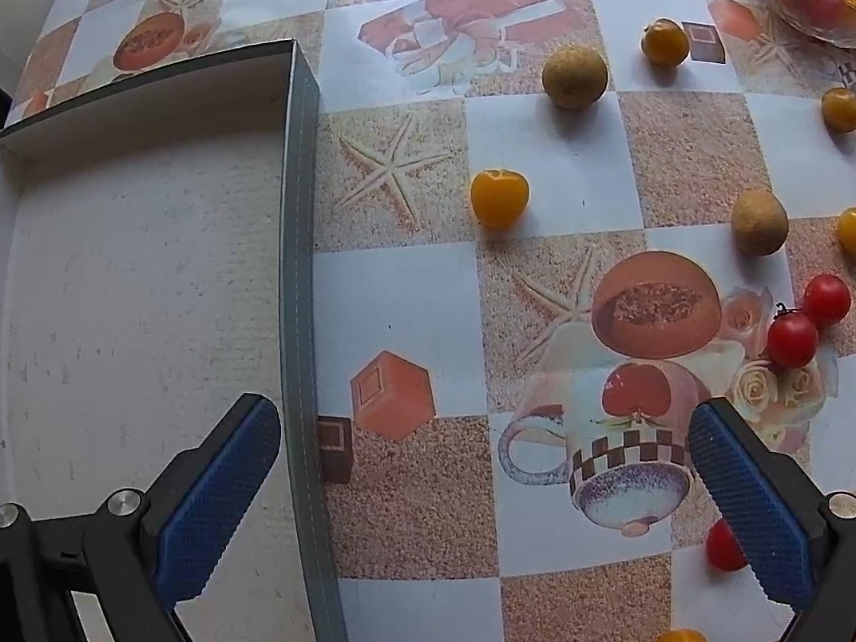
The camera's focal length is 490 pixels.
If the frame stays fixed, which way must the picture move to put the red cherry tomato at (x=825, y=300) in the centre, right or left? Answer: left
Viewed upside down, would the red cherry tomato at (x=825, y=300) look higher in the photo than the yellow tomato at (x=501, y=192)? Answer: yes
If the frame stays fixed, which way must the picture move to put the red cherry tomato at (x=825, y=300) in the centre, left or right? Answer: left
